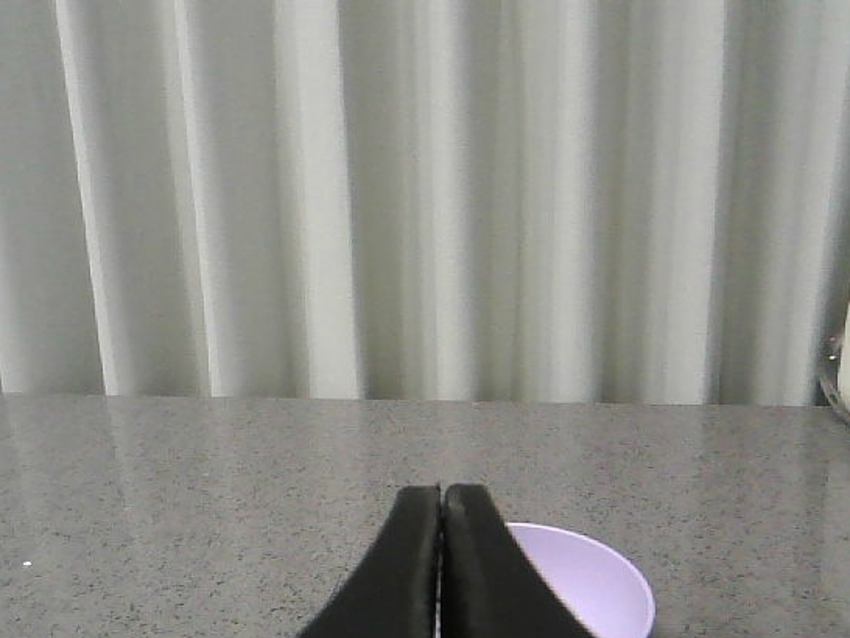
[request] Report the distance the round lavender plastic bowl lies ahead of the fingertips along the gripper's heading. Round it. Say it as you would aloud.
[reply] twenty-three centimetres
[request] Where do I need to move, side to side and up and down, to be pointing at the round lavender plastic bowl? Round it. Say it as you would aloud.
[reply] eight centimetres right / twenty centimetres down
